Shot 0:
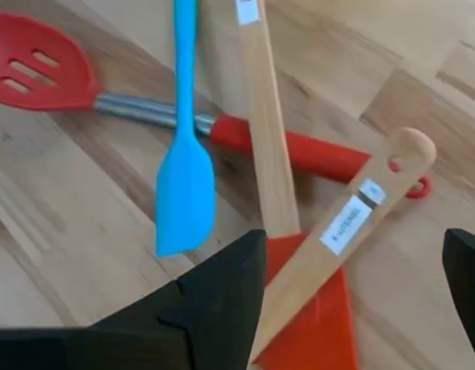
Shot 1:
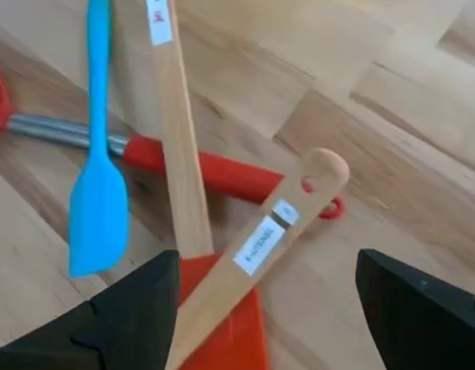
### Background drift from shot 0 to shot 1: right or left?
Left

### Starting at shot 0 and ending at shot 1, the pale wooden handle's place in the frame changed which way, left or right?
Left

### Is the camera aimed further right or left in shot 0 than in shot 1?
Left

